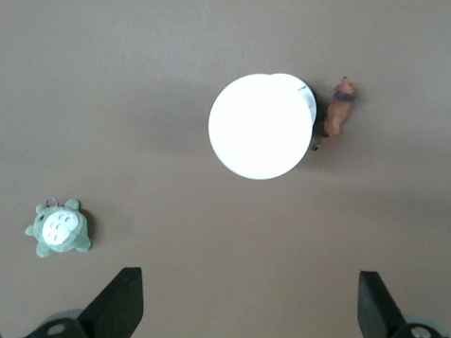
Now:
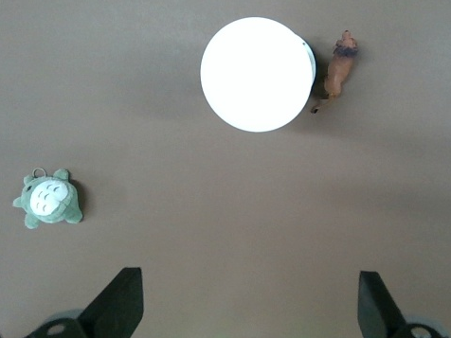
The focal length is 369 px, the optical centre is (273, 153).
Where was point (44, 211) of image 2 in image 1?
[55, 241]
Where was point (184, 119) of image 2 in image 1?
[191, 154]
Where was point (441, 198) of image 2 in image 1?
[436, 232]
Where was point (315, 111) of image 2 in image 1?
[315, 148]
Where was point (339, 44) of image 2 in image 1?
[338, 90]
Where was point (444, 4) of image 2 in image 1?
[438, 50]
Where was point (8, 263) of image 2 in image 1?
[17, 289]
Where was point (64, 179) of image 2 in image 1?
[75, 209]
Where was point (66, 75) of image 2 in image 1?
[80, 111]
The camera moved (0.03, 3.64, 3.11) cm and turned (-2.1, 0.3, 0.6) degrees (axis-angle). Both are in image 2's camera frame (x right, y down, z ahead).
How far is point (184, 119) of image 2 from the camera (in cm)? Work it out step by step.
Same point in image 1: (191, 154)
Lens distortion: small
Without the rotation = (191, 154) rotated by (2.1, -0.3, -0.6) degrees = (189, 141)
Parallax in y = 141 − 119 = 22 px
Pixels from centre = 141 − 153 = -12 px
Depth = (focal length × move down − pixels from centre × move ahead) ÷ parallax = (369 × 3.64 − (-12) × 3.11) ÷ 22 = (1343.16 − (-37.32)) ÷ 22 = 1380.48 ÷ 22 = 62.7 cm
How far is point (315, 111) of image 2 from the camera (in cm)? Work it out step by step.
Same point in image 1: (315, 148)
Lens distortion: small
Without the rotation = (315, 148) rotated by (2.1, -0.3, -0.6) degrees = (313, 134)
Parallax in y = 134 − 111 = 23 px
Pixels from centre = 134 − 153 = -19 px
Depth = (focal length × move down − pixels from centre × move ahead) ÷ parallax = (369 × 3.64 − (-19) × 3.11) ÷ 23 = (1343.16 − (-59.09)) ÷ 23 = 1402.25 ÷ 23 = 61.0 cm
